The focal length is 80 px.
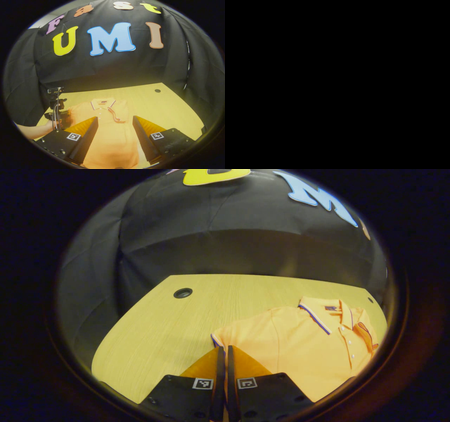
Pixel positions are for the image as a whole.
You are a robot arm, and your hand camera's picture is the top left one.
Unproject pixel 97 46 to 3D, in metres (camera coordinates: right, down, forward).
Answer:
(-0.121, -0.331, 0.505)

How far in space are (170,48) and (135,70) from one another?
0.43 m

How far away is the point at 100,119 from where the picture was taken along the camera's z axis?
0.37m

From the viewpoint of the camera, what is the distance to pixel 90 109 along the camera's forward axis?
446mm

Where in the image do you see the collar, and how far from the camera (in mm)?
(102, 103), 488 mm

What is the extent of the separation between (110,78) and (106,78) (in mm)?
32

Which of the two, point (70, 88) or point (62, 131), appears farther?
point (70, 88)

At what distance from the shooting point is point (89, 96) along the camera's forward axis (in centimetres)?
59.6

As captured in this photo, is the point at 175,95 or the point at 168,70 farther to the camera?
the point at 168,70

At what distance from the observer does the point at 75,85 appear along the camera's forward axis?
658 millimetres

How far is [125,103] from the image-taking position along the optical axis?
1.487ft

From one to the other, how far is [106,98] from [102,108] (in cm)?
10.1

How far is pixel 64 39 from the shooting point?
0.46m

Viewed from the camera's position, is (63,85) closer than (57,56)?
No

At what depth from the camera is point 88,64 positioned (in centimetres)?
57.3

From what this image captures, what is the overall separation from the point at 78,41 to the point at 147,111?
770 mm

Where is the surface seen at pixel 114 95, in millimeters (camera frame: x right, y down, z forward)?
(19, 98, 573)

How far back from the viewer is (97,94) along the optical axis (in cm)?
61.3
